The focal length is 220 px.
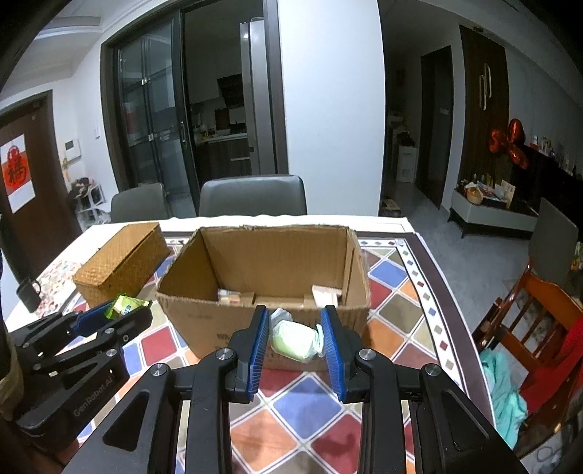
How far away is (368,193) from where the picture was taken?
1362 millimetres

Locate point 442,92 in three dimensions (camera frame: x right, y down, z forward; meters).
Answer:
(1.797, -1.935, 1.774)

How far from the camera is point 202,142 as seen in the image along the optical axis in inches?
119.46

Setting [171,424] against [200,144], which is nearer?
[171,424]

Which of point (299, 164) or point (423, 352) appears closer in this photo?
point (423, 352)

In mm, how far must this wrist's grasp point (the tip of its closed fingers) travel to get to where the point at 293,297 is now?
265

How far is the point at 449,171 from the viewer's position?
2.004m

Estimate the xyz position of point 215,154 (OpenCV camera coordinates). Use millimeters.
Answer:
(-1248, -1534, 3168)

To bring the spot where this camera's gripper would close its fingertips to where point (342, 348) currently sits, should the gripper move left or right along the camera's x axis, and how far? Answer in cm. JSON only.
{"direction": "right", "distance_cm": 1.8}

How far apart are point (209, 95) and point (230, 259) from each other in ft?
11.991

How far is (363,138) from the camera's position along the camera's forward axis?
1.162 meters

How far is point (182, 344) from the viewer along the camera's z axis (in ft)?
1.049

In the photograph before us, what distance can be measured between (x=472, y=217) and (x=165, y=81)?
2.852 meters

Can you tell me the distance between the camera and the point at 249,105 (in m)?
1.324

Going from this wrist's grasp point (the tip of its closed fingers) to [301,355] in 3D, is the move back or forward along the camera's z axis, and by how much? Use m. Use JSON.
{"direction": "back", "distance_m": 0.019}

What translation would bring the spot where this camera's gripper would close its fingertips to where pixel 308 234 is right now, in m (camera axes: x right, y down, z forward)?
(0.018, -0.060, 0.186)

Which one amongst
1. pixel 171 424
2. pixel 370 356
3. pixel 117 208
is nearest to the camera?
pixel 171 424

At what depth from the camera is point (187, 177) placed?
150.5 cm

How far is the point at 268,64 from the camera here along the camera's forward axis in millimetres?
961

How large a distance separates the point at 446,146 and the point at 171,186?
2.929 m

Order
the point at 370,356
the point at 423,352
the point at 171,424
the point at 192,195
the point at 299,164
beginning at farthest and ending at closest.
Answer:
the point at 192,195
the point at 299,164
the point at 423,352
the point at 370,356
the point at 171,424

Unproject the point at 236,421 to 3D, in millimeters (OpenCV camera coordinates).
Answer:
(-75, 218, 221)

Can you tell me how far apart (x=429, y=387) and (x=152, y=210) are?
1.040 metres

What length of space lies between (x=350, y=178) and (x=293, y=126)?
470 millimetres

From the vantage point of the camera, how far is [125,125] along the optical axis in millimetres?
1278

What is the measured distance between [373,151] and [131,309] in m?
1.379

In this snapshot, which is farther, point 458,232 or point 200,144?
point 200,144
